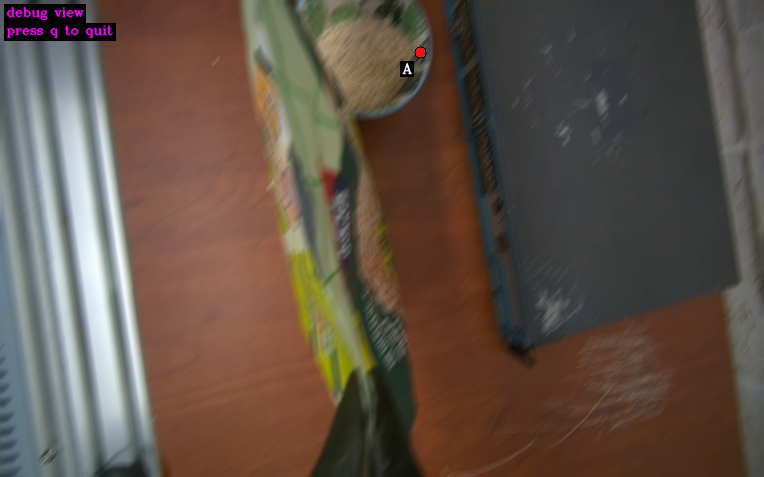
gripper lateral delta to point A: 45 millimeters right
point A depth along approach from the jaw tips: 229 millimeters
